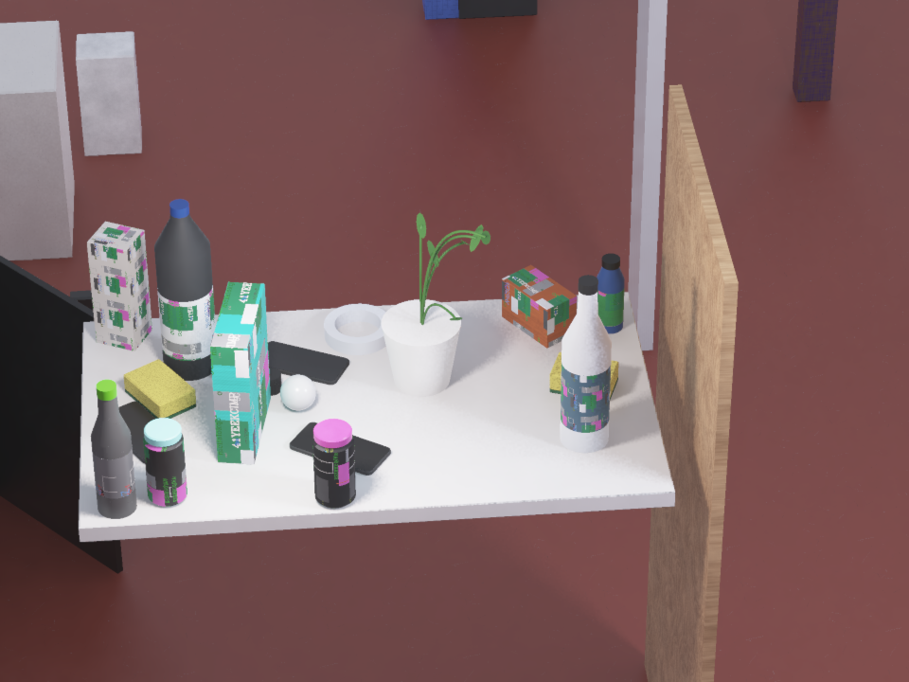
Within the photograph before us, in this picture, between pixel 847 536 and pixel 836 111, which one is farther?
pixel 836 111

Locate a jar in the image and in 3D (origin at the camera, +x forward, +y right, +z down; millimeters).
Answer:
(165, 462), at (4482, -435, 183)

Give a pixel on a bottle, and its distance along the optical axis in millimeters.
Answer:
(113, 457), 4446 millimeters

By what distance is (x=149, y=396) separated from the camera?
4.71 metres

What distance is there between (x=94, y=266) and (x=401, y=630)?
114.1 cm

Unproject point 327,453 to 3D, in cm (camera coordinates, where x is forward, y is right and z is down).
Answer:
(446.5, -19.1, 16.8)

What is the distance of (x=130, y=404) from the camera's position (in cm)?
473.3

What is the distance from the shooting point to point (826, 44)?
700.5cm

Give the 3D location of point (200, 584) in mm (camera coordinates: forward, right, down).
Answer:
(5695, -486, 466)

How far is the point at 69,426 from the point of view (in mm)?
5595

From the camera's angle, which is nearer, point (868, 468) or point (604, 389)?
point (604, 389)

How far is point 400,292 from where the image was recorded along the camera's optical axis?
647.3 cm

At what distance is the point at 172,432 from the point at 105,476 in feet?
0.40

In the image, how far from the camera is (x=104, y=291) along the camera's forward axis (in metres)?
4.81

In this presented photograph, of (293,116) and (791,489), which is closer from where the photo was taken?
(791,489)

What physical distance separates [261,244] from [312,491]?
2.11 m

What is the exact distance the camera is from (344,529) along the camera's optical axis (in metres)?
5.82

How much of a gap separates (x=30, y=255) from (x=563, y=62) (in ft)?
4.80

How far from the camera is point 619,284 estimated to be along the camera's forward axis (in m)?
4.84
